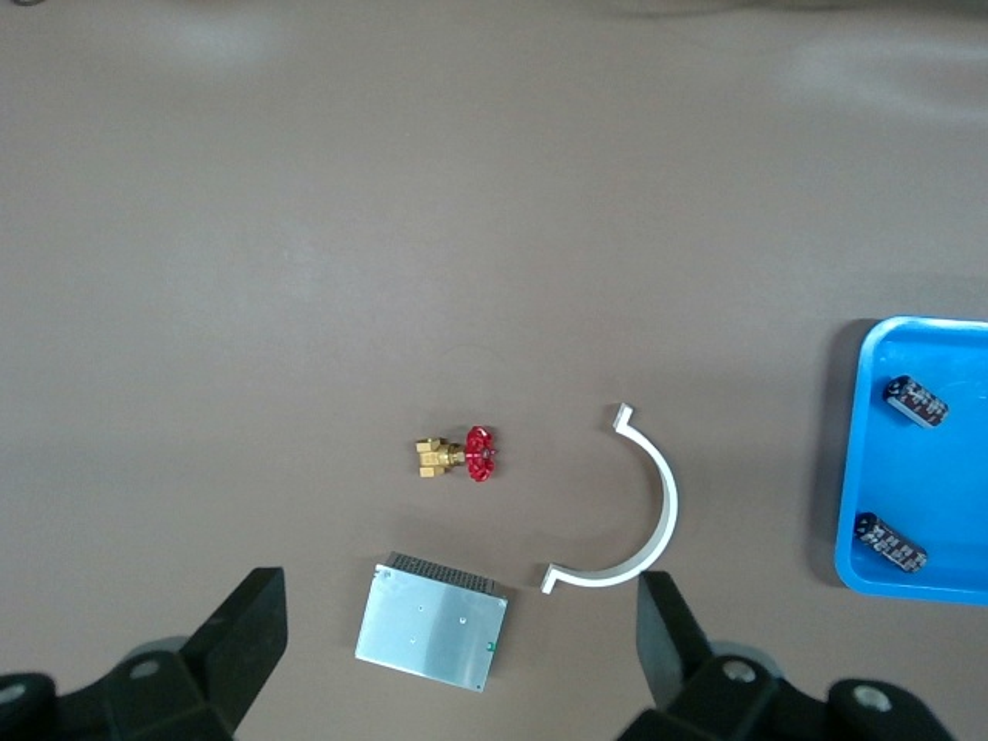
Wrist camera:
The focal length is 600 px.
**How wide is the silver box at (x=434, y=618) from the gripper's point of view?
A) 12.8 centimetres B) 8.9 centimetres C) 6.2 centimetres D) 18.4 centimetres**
A

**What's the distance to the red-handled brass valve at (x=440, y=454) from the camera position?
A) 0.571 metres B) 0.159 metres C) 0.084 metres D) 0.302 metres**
A

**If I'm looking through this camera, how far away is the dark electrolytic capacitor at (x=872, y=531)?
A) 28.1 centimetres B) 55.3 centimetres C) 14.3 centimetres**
B

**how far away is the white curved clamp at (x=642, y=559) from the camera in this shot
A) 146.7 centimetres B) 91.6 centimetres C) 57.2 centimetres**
C

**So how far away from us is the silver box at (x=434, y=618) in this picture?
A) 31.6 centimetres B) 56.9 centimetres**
B

